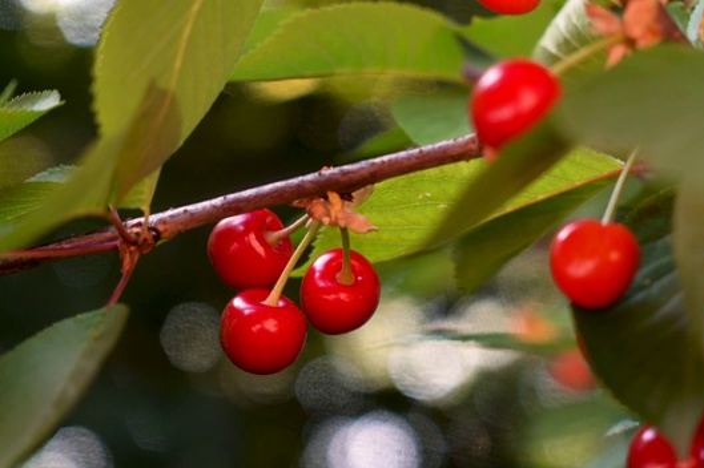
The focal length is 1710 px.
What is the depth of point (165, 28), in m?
0.355
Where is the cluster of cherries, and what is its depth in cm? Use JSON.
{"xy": [261, 287], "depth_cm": 42.0}
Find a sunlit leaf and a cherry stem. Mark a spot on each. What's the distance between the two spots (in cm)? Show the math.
Sunlit leaf: at (438, 197), depth ≈ 40.6 cm
Cherry stem: at (292, 263), depth ≈ 40.3 cm
Offset in the image plane ≈ 3.8 cm
Depth offset = 40.6 − 40.3 = 0.3 cm
Straight-line distance = √(offset in the image plane² + depth offset²) = √(3.8² + 0.3²) = 3.8 cm
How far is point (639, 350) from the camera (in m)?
0.346
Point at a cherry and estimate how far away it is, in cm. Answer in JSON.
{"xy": [511, 100], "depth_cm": 30.9}
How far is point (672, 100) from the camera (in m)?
0.274
